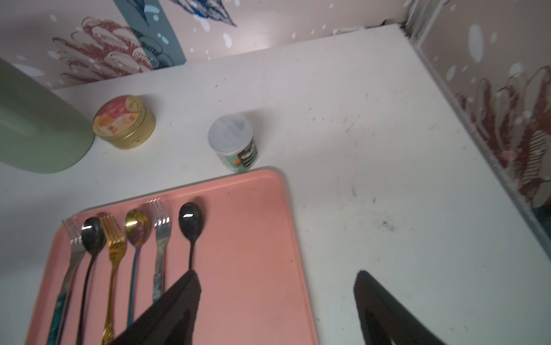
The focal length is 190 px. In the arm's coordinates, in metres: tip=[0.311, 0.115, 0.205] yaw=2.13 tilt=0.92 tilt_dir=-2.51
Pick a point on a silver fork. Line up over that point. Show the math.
Silver fork: pixel (159, 217)
Spot straight below the gripper: (289, 274)
Gap right in the picture ≈ -0.213 m
Gap up in the picture ≈ 0.077 m
Picture right, in the arm's axes = (cos(yaw), sin(yaw)) = (cos(2.13), sin(2.13)) = (-0.531, 0.848)
Picture up, in the arm's axes = (-sin(yaw), cos(yaw)) = (-0.848, -0.531)
Move = gap right · picture right + gap up · picture up = -0.213 · (-0.531, 0.848) + 0.077 · (-0.848, -0.531) = (0.048, -0.222) m
Goal = tip + move = (0.311, 0.115) + (0.048, -0.222) = (0.359, -0.107) m
Length of the move = √(0.048² + (-0.222)²) = 0.227 m
Lined up to begin with (within 0.02 m)? 0.227 ≥ 0.02, so no
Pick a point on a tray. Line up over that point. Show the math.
Tray: pixel (255, 303)
Spot straight below the gripper: (289, 274)
Gap right in the picture ≈ -0.045 m
Gap up in the picture ≈ -0.033 m
Picture right, in the arm's axes = (cos(yaw), sin(yaw)) = (cos(2.13), sin(2.13)) = (-0.531, 0.848)
Picture up, in the arm's axes = (-sin(yaw), cos(yaw)) = (-0.848, -0.531)
Move = gap right · picture right + gap up · picture up = -0.045 · (-0.531, 0.848) + (-0.033) · (-0.848, -0.531) = (0.052, -0.021) m
Goal = tip + move = (0.311, 0.115) + (0.052, -0.021) = (0.363, 0.094) m
Length of the move = √(0.052² + (-0.021)²) = 0.056 m
Lined up to begin with (within 0.02 m)? 0.056 ≥ 0.02, so no
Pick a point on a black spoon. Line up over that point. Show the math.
Black spoon: pixel (190, 216)
Spot straight below the gripper: (289, 274)
Gap right in the picture ≈ -0.151 m
Gap up in the picture ≈ 0.074 m
Picture right, in the arm's axes = (cos(yaw), sin(yaw)) = (cos(2.13), sin(2.13)) = (-0.531, 0.848)
Picture up, in the arm's axes = (-sin(yaw), cos(yaw)) = (-0.848, -0.531)
Move = gap right · picture right + gap up · picture up = -0.151 · (-0.531, 0.848) + 0.074 · (-0.848, -0.531) = (0.017, -0.167) m
Goal = tip + move = (0.311, 0.115) + (0.017, -0.167) = (0.328, -0.052) m
Length of the move = √(0.017² + (-0.167)²) = 0.168 m
Lined up to begin with (within 0.02 m)? 0.168 ≥ 0.02, so no
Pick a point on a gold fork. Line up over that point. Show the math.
Gold fork: pixel (115, 237)
Spot straight below the gripper: (289, 274)
Gap right in the picture ≈ -0.276 m
Gap up in the picture ≈ 0.045 m
Picture right, in the arm's axes = (cos(yaw), sin(yaw)) = (cos(2.13), sin(2.13)) = (-0.531, 0.848)
Picture up, in the arm's axes = (-sin(yaw), cos(yaw)) = (-0.848, -0.531)
Move = gap right · picture right + gap up · picture up = -0.276 · (-0.531, 0.848) + 0.045 · (-0.848, -0.531) = (0.108, -0.258) m
Goal = tip + move = (0.311, 0.115) + (0.108, -0.258) = (0.419, -0.143) m
Length of the move = √(0.108² + (-0.258)²) = 0.280 m
Lined up to begin with (within 0.02 m)? 0.280 ≥ 0.02, so no
